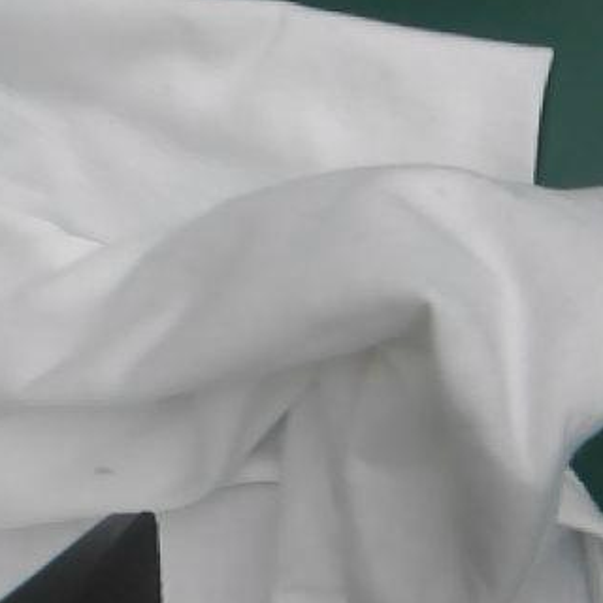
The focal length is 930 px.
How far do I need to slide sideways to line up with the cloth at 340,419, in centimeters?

1.1 centimetres left

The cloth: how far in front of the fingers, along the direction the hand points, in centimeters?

roughly 11.0 centimetres

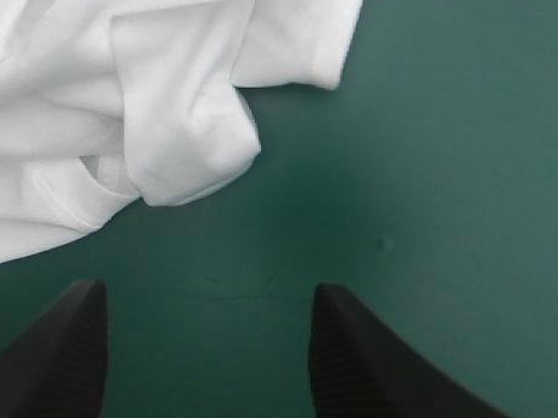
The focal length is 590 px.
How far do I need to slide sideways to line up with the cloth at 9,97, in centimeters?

7.7 centimetres left

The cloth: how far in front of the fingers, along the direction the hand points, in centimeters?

roughly 12.4 centimetres

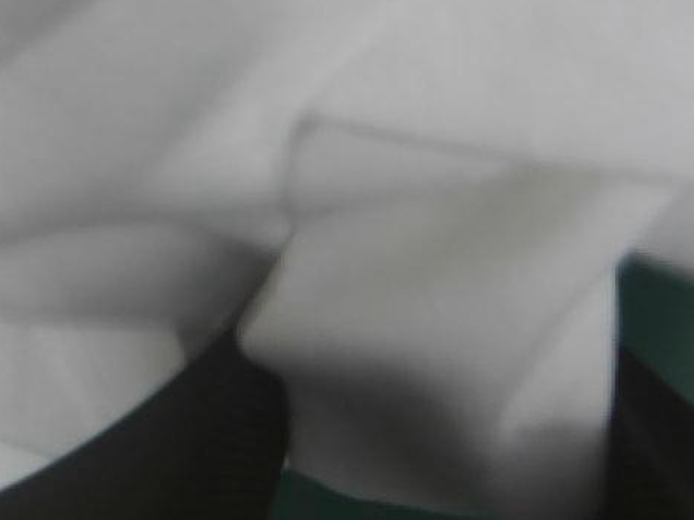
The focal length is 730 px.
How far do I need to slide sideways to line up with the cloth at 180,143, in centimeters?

3.7 centimetres left

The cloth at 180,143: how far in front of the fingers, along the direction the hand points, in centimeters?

roughly 0.6 centimetres

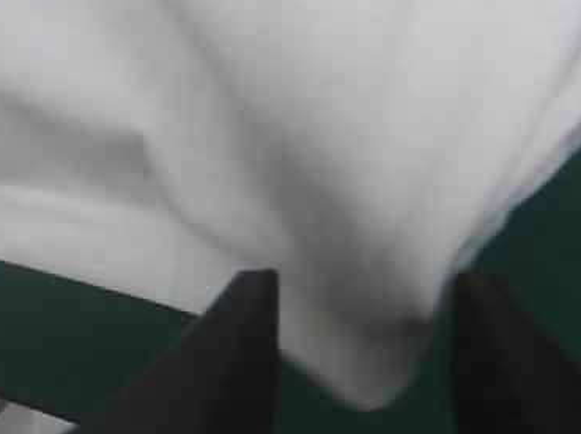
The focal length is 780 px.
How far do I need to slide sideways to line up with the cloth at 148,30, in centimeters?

4.3 centimetres left

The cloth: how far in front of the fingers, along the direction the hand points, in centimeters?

roughly 5.0 centimetres

